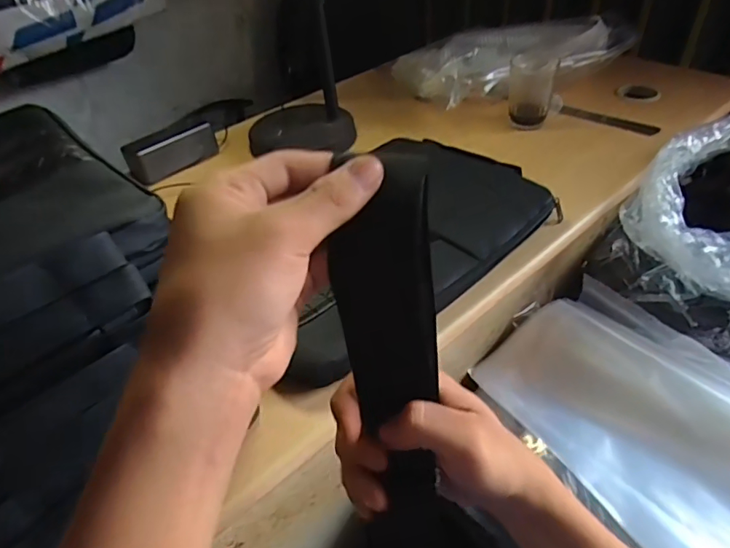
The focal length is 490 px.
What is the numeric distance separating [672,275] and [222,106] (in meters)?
1.224

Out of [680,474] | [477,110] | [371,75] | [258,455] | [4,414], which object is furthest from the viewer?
[371,75]

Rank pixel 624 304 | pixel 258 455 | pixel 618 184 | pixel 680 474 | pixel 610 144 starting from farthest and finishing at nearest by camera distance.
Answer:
pixel 610 144
pixel 618 184
pixel 624 304
pixel 680 474
pixel 258 455

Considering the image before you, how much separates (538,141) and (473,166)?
177 mm

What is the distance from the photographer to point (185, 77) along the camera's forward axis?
1.307 metres

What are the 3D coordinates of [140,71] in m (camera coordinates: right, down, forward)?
(-0.531, -0.478, 1.156)

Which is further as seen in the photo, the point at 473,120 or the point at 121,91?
the point at 121,91

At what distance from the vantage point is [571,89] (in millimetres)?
848

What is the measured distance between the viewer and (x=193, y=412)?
0.170 m

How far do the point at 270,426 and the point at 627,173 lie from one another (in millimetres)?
536

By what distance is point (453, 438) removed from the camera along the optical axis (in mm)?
241

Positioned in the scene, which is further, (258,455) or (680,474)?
(680,474)

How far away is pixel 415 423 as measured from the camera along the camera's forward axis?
244mm

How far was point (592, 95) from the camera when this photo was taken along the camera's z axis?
823 millimetres

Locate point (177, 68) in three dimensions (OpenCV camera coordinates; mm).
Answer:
(-491, -537, 1282)

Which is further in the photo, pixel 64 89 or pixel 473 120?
pixel 64 89

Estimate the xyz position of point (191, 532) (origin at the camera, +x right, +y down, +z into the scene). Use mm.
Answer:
(-64, 95, 180)

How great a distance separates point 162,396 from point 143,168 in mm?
630

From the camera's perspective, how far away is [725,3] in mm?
977

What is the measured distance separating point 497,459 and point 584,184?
48.6cm

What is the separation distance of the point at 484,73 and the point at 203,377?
780 mm

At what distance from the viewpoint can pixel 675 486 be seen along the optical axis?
47.5 centimetres

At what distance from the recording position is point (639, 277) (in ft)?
1.958
